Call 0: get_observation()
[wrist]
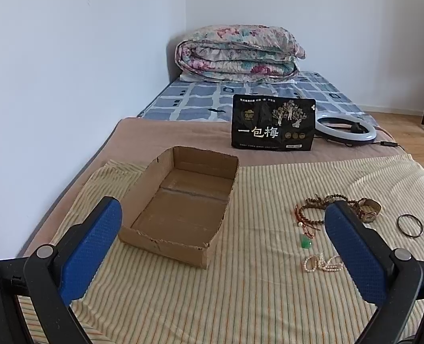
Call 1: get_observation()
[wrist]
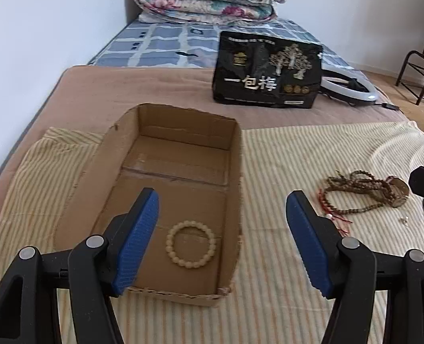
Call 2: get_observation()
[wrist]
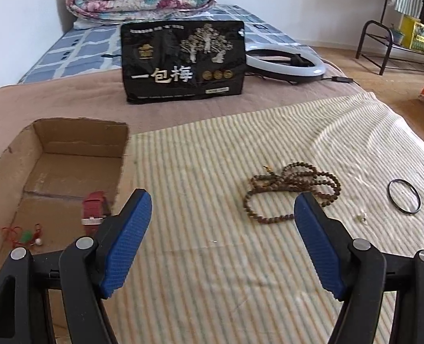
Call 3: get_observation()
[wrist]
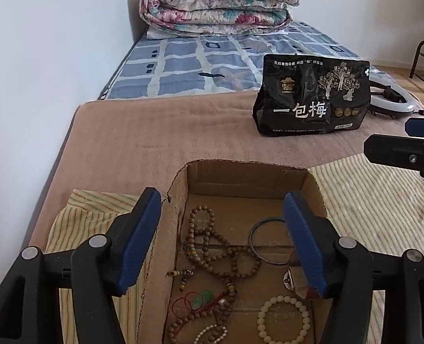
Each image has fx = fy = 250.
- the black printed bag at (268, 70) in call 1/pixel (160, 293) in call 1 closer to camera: pixel (160, 293) in call 1
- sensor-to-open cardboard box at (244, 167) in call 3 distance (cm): 30.9
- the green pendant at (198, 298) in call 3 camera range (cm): 24.2
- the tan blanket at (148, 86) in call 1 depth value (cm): 52.7
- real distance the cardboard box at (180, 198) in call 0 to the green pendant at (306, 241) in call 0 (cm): 26.3
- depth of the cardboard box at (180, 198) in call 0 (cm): 50.8
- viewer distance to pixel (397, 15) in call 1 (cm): 132.4
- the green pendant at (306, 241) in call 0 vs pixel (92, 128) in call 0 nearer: green pendant at (306, 241) in call 0
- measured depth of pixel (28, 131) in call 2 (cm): 27.7
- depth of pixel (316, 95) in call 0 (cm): 117.2
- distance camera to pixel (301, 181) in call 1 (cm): 36.5
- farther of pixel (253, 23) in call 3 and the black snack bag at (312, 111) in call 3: pixel (253, 23) in call 3
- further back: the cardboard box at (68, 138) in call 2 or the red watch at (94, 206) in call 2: cardboard box
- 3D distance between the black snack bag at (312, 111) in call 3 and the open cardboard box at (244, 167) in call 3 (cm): 21.1
